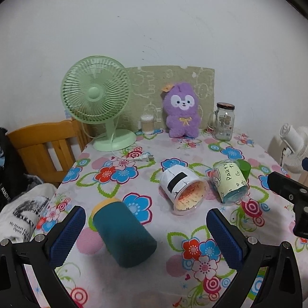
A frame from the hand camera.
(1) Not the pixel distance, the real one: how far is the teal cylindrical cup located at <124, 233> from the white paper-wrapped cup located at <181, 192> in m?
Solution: 0.112 m
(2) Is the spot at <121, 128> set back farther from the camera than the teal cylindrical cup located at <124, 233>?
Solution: yes
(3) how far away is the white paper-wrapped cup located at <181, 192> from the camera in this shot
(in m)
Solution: 0.231 m
